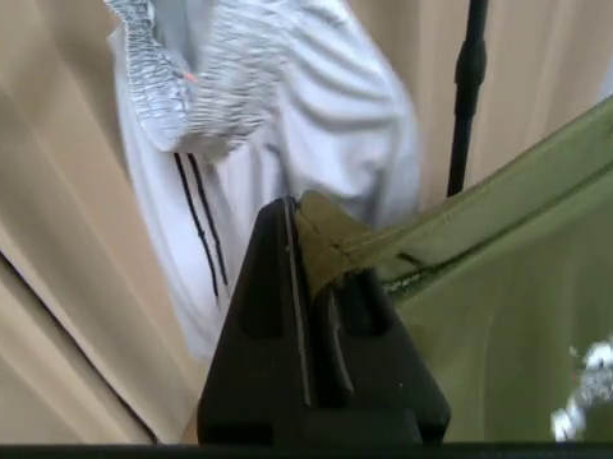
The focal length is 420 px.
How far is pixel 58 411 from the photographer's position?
731mm

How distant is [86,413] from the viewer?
0.769m

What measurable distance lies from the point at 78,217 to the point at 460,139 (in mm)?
548

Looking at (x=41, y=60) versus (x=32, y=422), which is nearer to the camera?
(x=41, y=60)

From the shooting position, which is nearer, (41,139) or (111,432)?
(41,139)

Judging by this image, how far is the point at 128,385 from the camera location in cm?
81.0

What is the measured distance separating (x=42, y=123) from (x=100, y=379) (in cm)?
48.7

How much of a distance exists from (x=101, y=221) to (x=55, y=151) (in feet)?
0.421

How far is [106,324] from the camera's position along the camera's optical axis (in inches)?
28.70

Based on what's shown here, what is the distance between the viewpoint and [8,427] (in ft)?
2.374

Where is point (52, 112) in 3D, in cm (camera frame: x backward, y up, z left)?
(-50.4, 15.1, 32.8)

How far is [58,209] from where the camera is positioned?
58.4cm

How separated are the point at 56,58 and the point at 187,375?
27.71 inches

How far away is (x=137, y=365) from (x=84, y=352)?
135 mm

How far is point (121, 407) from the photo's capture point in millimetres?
814

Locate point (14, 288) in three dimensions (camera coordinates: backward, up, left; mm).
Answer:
(-564, -87, 426)

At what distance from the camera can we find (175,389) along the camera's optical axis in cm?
92.6

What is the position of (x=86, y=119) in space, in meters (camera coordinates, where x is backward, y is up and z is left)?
(-0.526, 0.148, 0.295)

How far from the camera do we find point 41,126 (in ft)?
1.665

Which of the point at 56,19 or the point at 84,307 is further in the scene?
the point at 84,307

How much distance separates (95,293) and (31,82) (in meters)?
0.366
